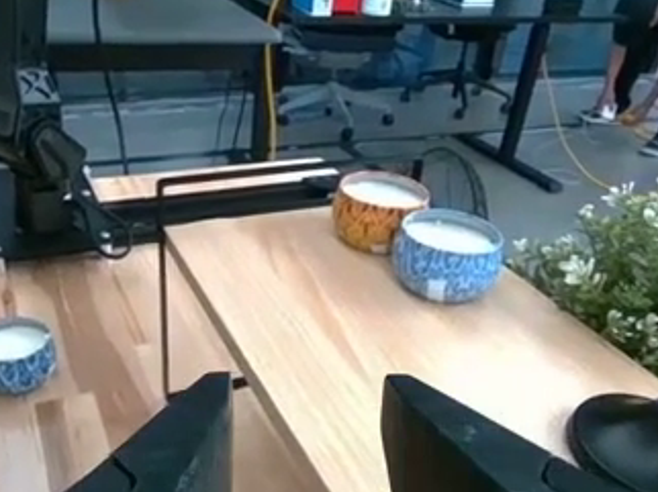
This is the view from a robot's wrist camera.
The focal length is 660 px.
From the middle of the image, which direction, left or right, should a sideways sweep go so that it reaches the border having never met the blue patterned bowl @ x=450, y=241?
Left
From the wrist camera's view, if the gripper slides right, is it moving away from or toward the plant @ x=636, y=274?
Toward
